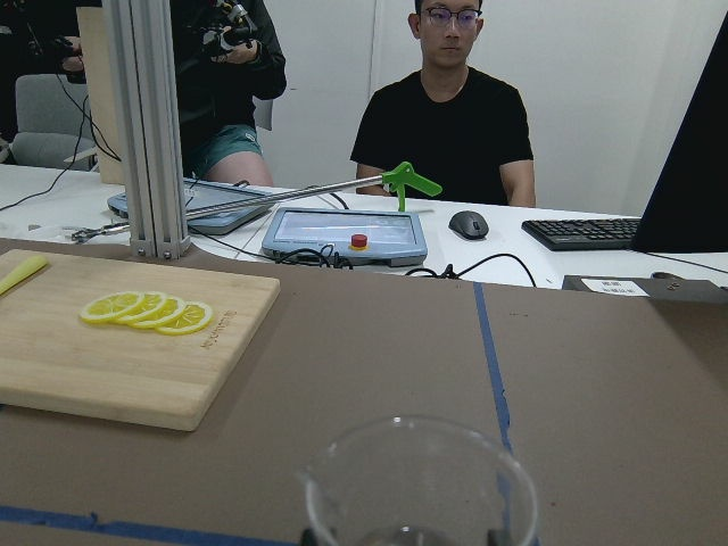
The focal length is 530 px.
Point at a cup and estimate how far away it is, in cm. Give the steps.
Pixel: (407, 480)
Endpoints: (303, 480), (530, 480)
Size in the image = 530 - 303 = 227 px
True size ≈ 15.7 cm
Distance from the camera = focal length · true size / size in the image = 530 · 15.7 / 227 = 36.7 cm
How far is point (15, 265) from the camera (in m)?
0.59
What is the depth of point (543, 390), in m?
0.47
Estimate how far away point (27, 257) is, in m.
0.61
